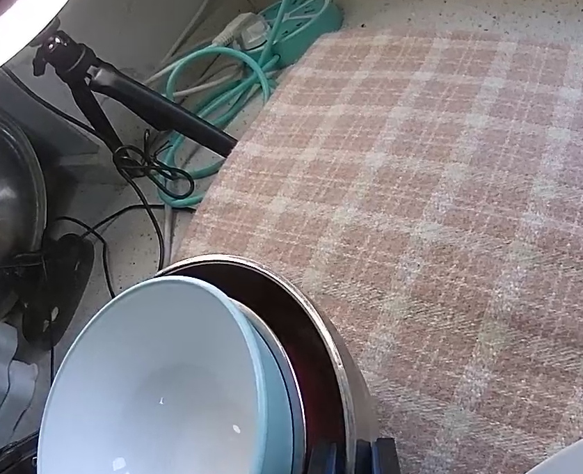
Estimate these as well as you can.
In this picture, how far from the camera is the spot at (232,168)?
about 29.9 cm
What distance separates the spot at (195,232) from the camera?
about 28.8 cm
Which object, the spot at (444,122) or the spot at (226,370), has more distance to the camera?
the spot at (444,122)
How far is the spot at (152,405) to the spot at (466,161)?
about 18.9 cm
Depth of the spot at (424,189) from the viewer?
about 21.7 cm
For this image, is the spot at (466,161) less than 38 cm away from the camera? True or false?
true
